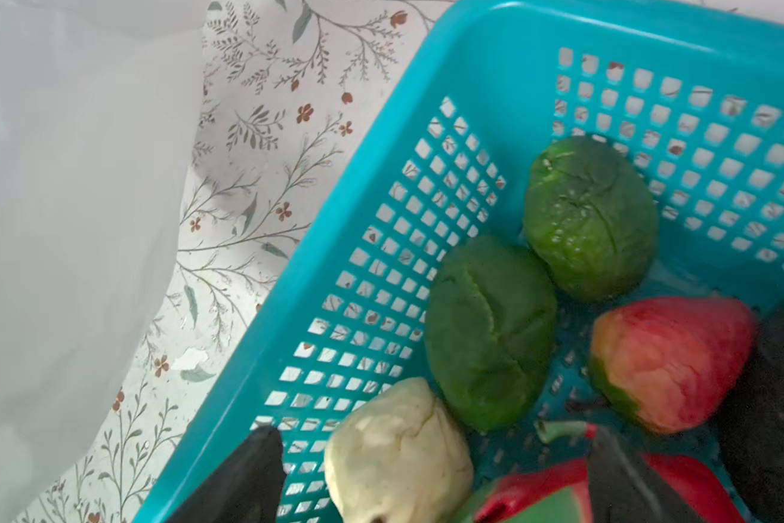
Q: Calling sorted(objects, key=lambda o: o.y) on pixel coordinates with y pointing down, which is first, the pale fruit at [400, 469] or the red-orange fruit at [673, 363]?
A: the red-orange fruit
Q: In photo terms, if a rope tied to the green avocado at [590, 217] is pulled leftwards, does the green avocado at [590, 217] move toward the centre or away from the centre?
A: toward the centre
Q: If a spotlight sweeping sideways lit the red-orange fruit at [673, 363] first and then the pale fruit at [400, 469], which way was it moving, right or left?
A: left
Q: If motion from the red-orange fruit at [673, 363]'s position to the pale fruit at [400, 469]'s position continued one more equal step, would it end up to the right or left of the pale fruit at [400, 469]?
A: left
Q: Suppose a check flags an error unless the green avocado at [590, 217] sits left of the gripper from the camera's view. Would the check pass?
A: no
